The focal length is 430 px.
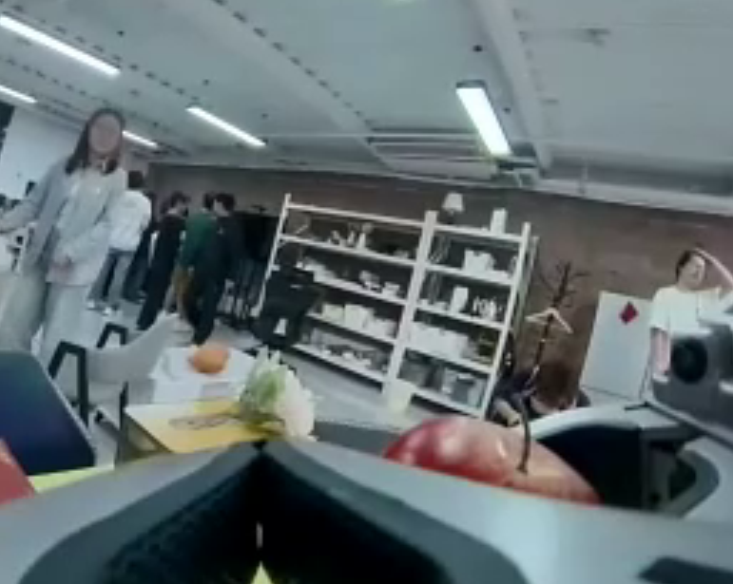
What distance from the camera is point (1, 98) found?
3.69 metres

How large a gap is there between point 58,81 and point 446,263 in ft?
16.88

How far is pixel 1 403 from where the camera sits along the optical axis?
55.3cm

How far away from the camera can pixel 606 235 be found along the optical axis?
4.36 metres

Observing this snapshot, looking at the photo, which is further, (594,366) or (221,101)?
(221,101)

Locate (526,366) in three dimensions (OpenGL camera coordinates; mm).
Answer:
(1584, -739, -4377)

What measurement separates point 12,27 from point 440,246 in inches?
185.30

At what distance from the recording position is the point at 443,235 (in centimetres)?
478.8

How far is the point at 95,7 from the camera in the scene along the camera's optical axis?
2698 mm

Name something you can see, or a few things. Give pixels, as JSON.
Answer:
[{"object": "apple", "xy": [486, 454]}]

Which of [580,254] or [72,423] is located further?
[580,254]

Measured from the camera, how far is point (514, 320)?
4452 mm

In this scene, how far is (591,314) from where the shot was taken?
426.2 cm

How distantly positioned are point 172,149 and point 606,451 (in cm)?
597.4

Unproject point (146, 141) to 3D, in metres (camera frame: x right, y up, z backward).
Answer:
(-2.677, 1.880, -4.644)

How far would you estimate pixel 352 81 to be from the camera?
3763 mm

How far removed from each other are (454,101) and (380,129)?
1.15 meters

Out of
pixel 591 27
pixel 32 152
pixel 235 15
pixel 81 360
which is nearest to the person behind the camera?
pixel 81 360
